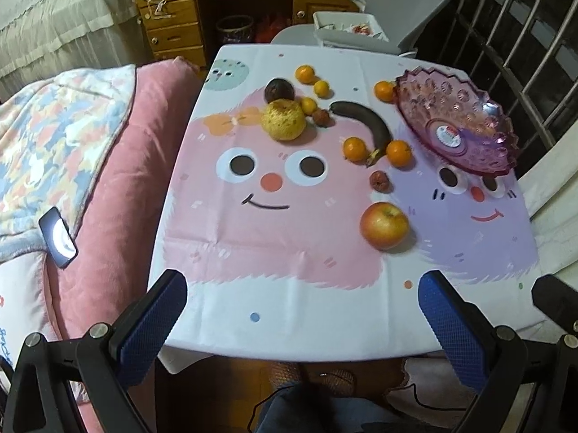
[request] If this camera image were flipped horizontally once, which side of the red apple would the dark round fruit located at (279, 87) be on: left or right?
A. right B. left
[reply] A
[request] To start with the leftmost of the two items in the image, which should the arm pick up, the dark round fruit located at (279, 87) or the red apple?
A. the dark round fruit B. the red apple
[reply] A
